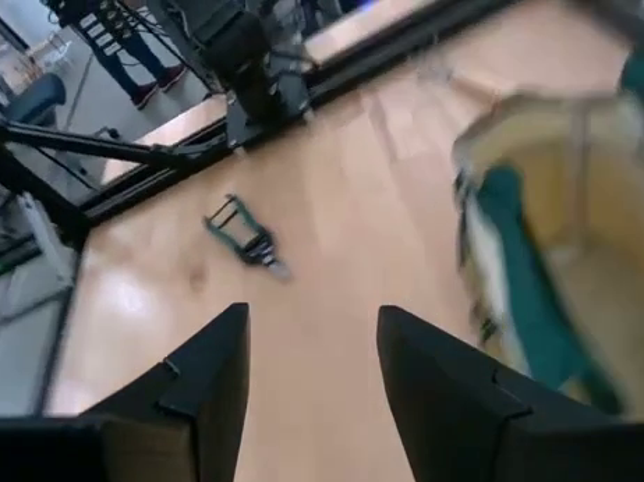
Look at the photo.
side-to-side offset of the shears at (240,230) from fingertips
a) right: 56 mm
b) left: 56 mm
b)
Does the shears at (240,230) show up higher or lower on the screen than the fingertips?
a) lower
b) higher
b)
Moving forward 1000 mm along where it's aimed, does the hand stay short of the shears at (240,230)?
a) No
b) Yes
a)
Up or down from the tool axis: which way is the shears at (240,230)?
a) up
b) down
b)
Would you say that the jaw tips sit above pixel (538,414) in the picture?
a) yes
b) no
a)
